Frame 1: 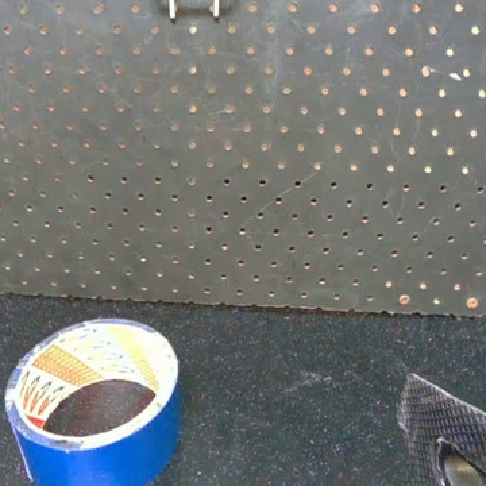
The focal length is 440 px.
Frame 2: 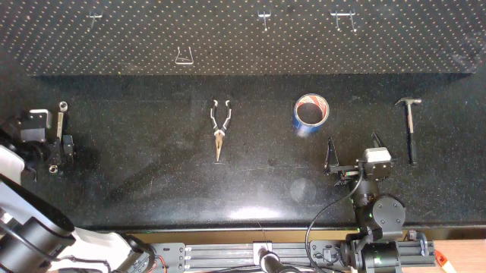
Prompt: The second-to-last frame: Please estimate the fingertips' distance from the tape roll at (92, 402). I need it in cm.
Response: 20.3 centimeters.

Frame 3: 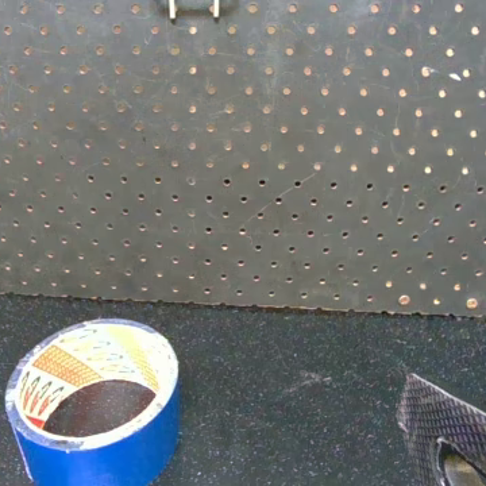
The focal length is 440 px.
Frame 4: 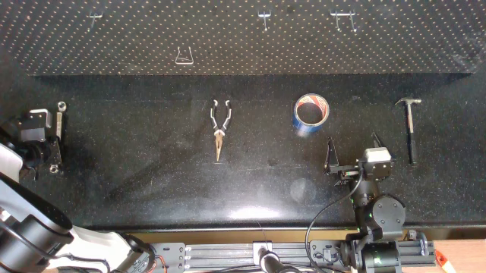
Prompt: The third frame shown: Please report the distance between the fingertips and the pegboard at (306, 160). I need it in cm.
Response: 24.4 centimeters.

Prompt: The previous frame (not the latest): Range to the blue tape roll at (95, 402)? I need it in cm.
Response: 28.0 centimeters.

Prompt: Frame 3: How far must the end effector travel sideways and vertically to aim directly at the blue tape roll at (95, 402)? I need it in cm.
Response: Left 6.5 centimeters, down 14.6 centimeters.

